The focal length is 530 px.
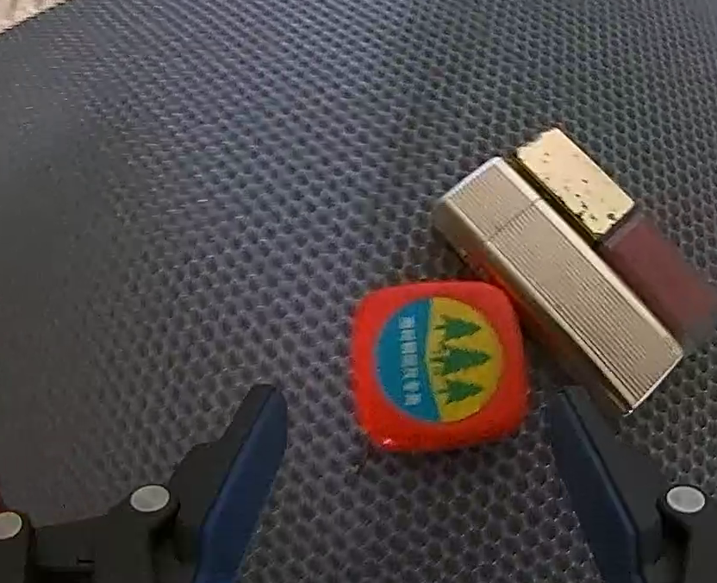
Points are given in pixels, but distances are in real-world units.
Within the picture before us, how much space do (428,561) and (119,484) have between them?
0.306 ft

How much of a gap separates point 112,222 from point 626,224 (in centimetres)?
16.9

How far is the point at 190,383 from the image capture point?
15.3 centimetres

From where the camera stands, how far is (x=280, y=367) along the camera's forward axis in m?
0.154

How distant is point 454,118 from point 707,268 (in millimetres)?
105

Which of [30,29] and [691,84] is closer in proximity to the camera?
[691,84]

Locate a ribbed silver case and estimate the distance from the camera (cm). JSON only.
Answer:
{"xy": [556, 286], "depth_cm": 14.1}

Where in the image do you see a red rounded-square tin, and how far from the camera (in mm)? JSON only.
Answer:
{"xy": [435, 365], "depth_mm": 138}

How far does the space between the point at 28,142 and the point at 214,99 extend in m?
0.085

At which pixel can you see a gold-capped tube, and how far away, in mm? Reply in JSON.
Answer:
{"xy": [614, 220], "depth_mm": 147}

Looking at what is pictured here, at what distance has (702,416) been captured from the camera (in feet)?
0.463

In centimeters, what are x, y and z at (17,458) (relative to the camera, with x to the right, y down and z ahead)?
(-11.6, 5.8, 14.7)

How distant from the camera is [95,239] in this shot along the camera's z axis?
0.170 meters

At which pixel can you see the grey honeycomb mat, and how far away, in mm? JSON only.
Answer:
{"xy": [167, 173], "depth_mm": 176}

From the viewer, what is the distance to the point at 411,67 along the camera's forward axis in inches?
7.34

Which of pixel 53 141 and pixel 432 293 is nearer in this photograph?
pixel 432 293

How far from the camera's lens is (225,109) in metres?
0.183

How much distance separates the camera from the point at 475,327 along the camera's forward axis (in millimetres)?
140

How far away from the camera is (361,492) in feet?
0.464

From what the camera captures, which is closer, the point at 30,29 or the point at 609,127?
the point at 609,127

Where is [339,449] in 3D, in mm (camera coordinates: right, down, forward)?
(-6, 45, 146)
